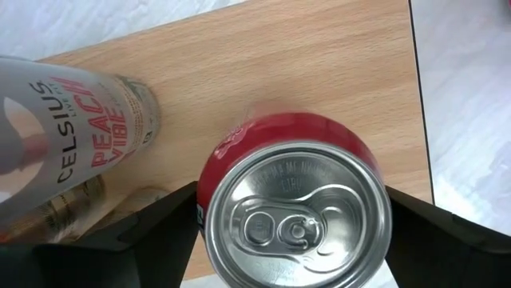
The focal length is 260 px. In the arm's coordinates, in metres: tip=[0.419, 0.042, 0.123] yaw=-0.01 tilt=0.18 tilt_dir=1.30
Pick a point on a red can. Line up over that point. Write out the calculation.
Red can: at (295, 199)
Where the gripper would land: (281, 191)
Error right in the image ≈ 0.000 m
Error up in the image ≈ 0.008 m, ignoring height (the point only appears below the landing spot because of the viewpoint)
Image right, in the arm's axes = (cos(yaw), sin(yaw)) = (cos(-0.01), sin(-0.01)) = (1.000, -0.010)
Image up, in the arm's axes = (-sin(yaw), cos(yaw)) = (0.010, 1.000)
Move = error right × image right + error up × image up = 0.000 × (1.000, -0.010) + 0.008 × (0.010, 1.000) = (0.000, 0.008) m
New position = tip + move = (0.419, 0.042) + (0.000, 0.008) = (0.419, 0.050) m
Length of the move = √(0.000² + 0.008²) = 0.008 m
Already lined up (within 0.02 m)? 0.008 < 0.02, so yes
